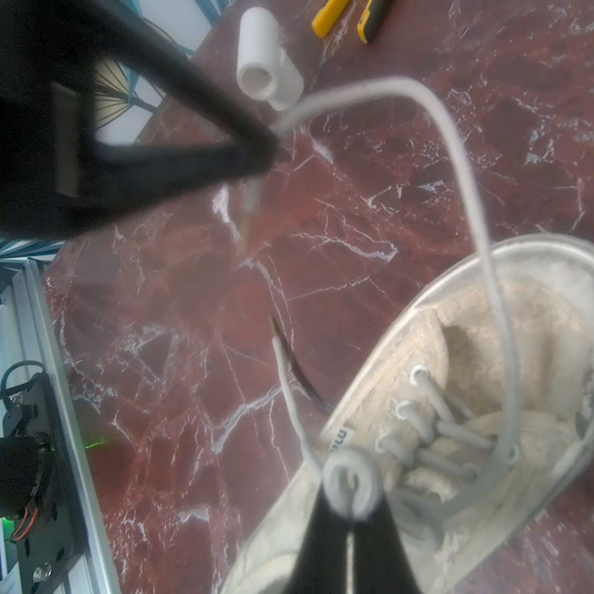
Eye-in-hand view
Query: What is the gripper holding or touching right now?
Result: The black gripper is holding a pale shoelace.
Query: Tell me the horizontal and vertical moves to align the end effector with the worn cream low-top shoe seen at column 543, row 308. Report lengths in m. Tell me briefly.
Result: Shift 0.077 metres right and 0.023 metres up.
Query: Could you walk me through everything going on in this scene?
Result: A worn, cream-coloured lace-up shoe sits on a dark red surface with white marble-like veins, and black gripper jaws are handling its pale lace. A white tube-shaped object and the ends of some yellow and black items lie near the top. Along the left side there is a metal rail and a dark device with wires.
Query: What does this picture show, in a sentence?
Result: It shows a close view of black robot grippers working with the lace of a worn, light-coloured shoe on a reddish marbled tabletop.
